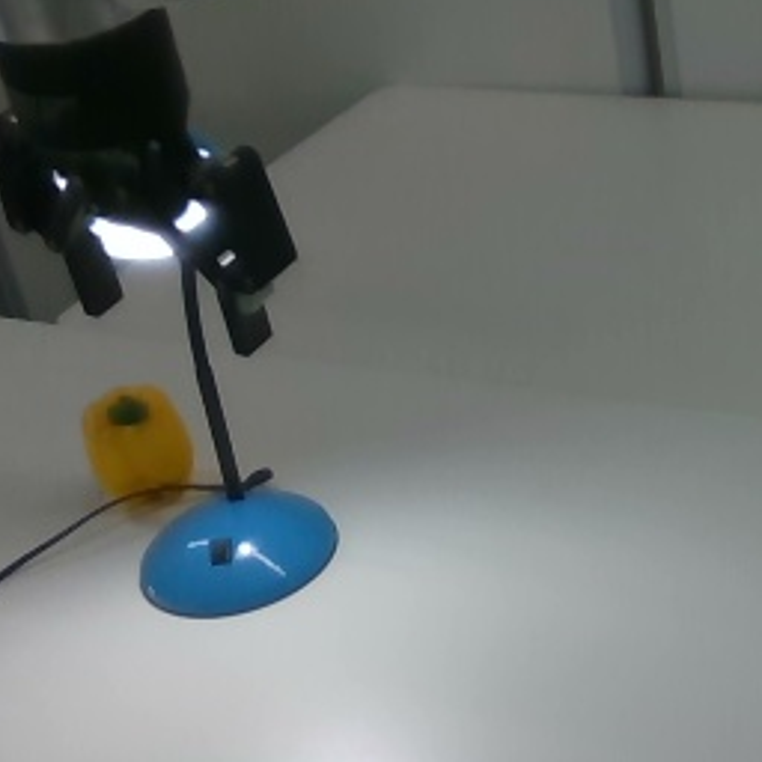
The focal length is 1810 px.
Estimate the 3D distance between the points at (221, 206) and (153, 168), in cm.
3.7
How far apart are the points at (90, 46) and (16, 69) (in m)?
0.032
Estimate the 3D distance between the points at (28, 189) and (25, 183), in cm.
0.4
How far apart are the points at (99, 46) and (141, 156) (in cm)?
5.3
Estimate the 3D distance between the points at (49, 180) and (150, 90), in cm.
11.8
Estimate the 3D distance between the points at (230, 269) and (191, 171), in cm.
4.9
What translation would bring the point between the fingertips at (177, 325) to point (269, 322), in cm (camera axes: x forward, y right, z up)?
-2.9, 5.1, -0.1
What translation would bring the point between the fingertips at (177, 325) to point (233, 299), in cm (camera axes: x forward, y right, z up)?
-4.5, 3.8, 0.8
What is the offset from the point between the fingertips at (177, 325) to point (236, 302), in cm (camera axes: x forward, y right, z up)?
-4.5, 3.9, 0.7
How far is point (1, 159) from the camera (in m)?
0.839
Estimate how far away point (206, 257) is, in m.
0.814
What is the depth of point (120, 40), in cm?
76.0
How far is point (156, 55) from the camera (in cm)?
77.1
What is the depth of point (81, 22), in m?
0.732
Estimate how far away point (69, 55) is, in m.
0.754
